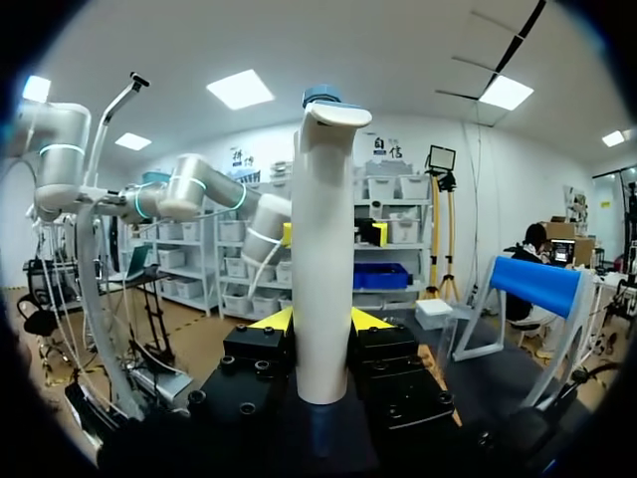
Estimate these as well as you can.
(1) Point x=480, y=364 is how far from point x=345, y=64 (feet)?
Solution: ~7.5 feet
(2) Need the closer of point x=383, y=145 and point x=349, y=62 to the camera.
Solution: Point x=349, y=62 is closer to the camera.
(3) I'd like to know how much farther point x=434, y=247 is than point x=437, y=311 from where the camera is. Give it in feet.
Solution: It's 3.7 feet farther away.
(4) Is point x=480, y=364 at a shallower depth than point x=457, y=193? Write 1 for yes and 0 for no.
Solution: 1
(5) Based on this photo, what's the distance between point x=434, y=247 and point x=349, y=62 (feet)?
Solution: Straight line: 6.3 feet.
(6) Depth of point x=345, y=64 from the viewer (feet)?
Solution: Roughly 5.0 feet from the viewpoint.
